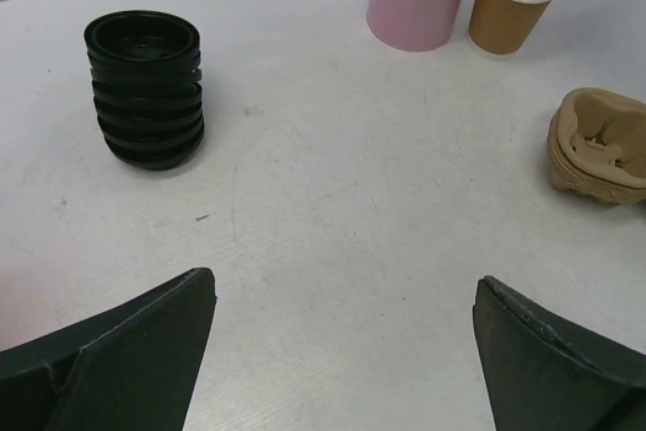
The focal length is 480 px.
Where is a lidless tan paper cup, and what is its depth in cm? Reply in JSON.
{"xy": [504, 20], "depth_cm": 53.1}
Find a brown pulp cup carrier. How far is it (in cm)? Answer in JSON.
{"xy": [613, 149], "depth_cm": 48.3}
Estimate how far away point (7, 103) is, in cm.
46.8
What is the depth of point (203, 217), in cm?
43.4
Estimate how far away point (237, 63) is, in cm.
52.2
